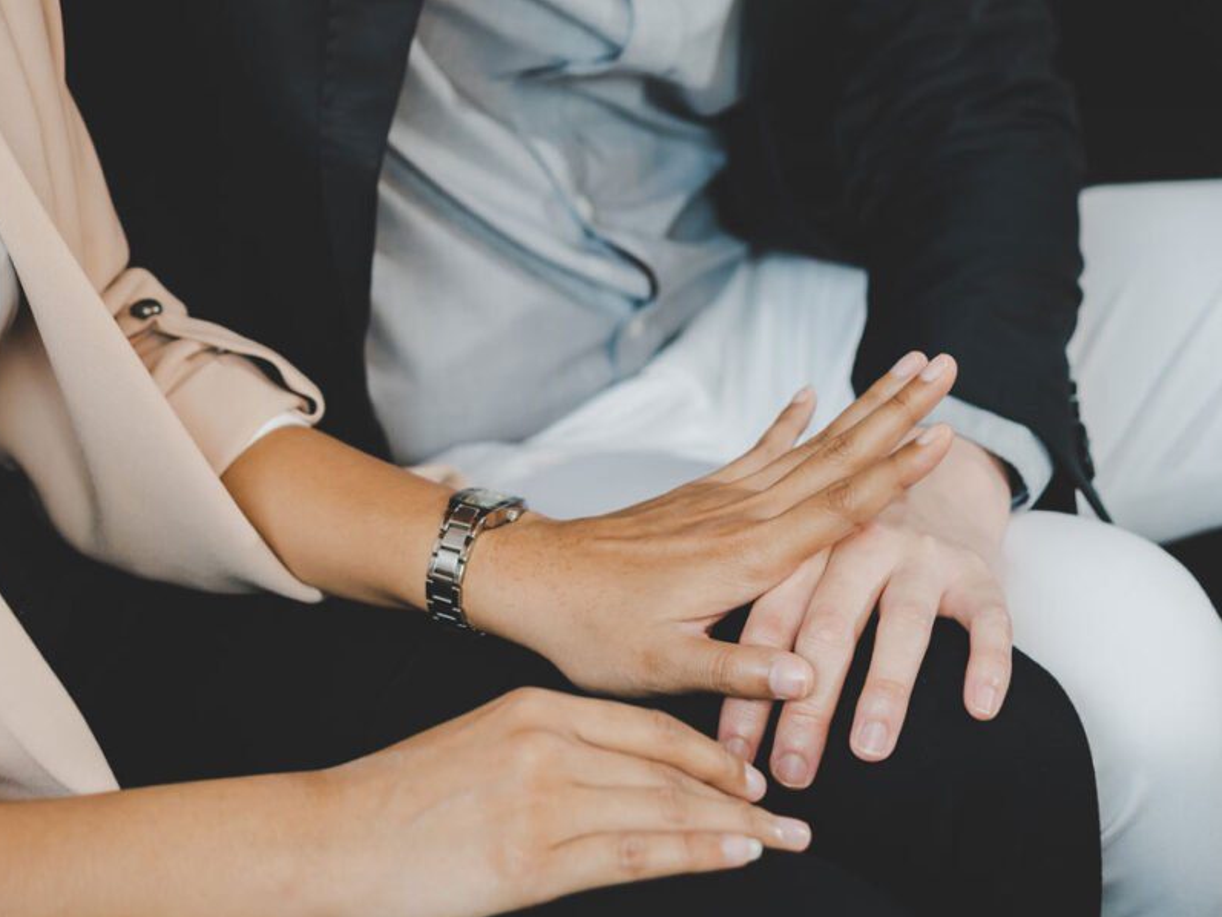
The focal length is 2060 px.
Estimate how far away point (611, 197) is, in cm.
92.9
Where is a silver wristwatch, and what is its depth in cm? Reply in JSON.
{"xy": [460, 548], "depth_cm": 73.8}
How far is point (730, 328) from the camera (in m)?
0.973
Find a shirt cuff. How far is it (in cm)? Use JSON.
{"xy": [1000, 443], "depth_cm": 80.8}
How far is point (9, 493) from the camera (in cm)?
77.6
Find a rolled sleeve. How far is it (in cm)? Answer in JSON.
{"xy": [210, 370], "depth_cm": 78.0}
